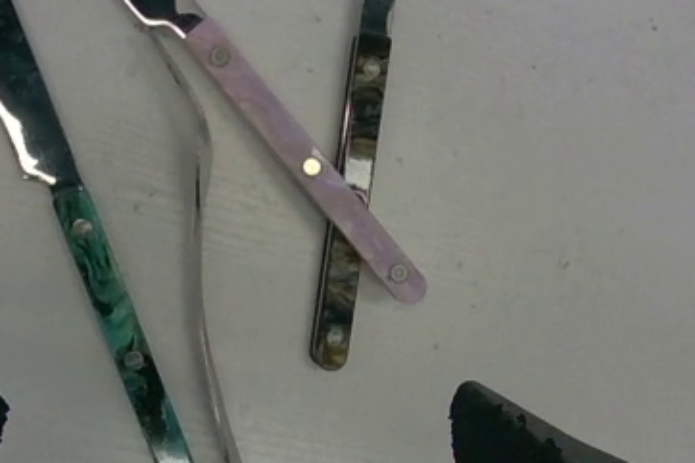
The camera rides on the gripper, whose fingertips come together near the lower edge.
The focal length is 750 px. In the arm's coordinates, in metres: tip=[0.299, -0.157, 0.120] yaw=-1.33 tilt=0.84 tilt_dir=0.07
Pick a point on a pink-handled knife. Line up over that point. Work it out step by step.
Pink-handled knife: at (350, 214)
Spot straight below the gripper: (169, 383)
Error right in the image ~ 0.058 m
Error up in the image ~ 0.057 m
Image right, in the arm's axes = (cos(yaw), sin(yaw)) = (cos(-1.33), sin(-1.33)) = (0.238, -0.971)
Image up, in the arm's axes = (-sin(yaw), cos(yaw)) = (0.971, 0.238)
Move = error right * image right + error up * image up = 0.058 * (0.238, -0.971) + 0.057 * (0.971, 0.238) = (0.069, -0.043) m
New position = tip + move = (0.299, -0.157) + (0.069, -0.043) = (0.368, -0.200) m
Length of the move = sqrt(0.069**2 + (-0.043)**2) = 0.081 m
Lined up to begin with (within 0.02 m)? 0.081 >= 0.02, so no
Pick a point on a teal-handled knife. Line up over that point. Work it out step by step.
Teal-handled knife: at (0, 47)
Spot straight below the gripper: (169, 383)
Error right in the image ~ -0.054 m
Error up in the image ~ 0.108 m
Image right, in the arm's axes = (cos(yaw), sin(yaw)) = (cos(-1.33), sin(-1.33)) = (0.238, -0.971)
Image up, in the arm's axes = (-sin(yaw), cos(yaw)) = (0.971, 0.238)
Move = error right * image right + error up * image up = -0.054 * (0.238, -0.971) + 0.108 * (0.971, 0.238) = (0.092, 0.078) m
New position = tip + move = (0.299, -0.157) + (0.092, 0.078) = (0.391, -0.079) m
Length of the move = sqrt(0.092**2 + 0.078**2) = 0.121 m
Lined up to begin with (within 0.02 m)? 0.121 >= 0.02, so no
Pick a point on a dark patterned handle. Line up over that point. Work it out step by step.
Dark patterned handle: at (73, 204)
Spot straight below the gripper: (169, 383)
Error right in the image ~ -0.031 m
Error up in the image ~ 0.059 m
Image right, in the arm's axes = (cos(yaw), sin(yaw)) = (cos(-1.33), sin(-1.33)) = (0.238, -0.971)
Image up, in the arm's axes = (-sin(yaw), cos(yaw)) = (0.971, 0.238)
Move = error right * image right + error up * image up = -0.031 * (0.238, -0.971) + 0.059 * (0.971, 0.238) = (0.050, 0.044) m
New position = tip + move = (0.299, -0.157) + (0.050, 0.044) = (0.349, -0.113) m
Length of the move = sqrt(0.050**2 + 0.044**2) = 0.067 m
Lined up to begin with (within 0.02 m)? 0.067 >= 0.02, so no
